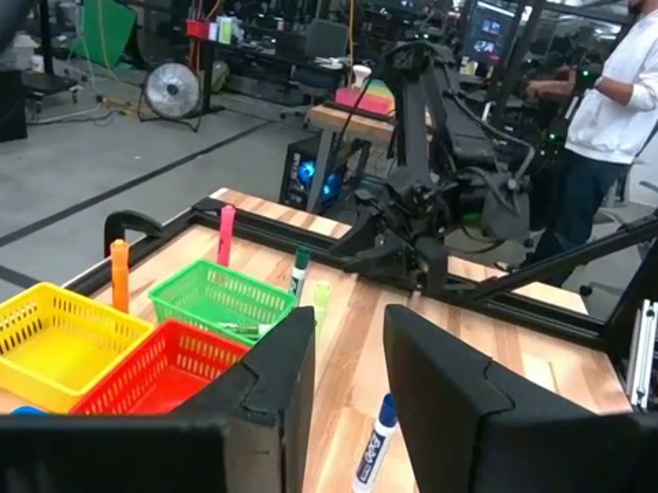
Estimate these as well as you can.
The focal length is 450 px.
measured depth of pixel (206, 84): 435 centimetres
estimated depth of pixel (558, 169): 213 centimetres
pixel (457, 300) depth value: 74 centimetres
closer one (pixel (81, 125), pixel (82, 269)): pixel (82, 269)
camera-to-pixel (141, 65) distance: 480 centimetres
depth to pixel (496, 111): 216 centimetres
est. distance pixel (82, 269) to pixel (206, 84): 292 centimetres
